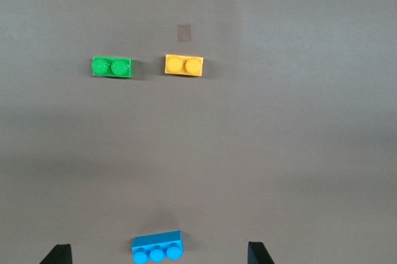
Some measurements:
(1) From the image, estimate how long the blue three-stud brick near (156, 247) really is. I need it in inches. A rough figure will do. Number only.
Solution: 4
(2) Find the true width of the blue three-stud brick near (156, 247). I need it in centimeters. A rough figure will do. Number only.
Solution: 5
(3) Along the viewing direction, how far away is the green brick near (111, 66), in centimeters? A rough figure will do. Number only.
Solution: 48
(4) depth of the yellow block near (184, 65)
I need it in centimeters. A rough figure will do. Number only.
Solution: 49
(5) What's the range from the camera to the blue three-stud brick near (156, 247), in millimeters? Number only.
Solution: 569
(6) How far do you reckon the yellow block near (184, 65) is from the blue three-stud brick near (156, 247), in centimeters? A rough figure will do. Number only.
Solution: 34
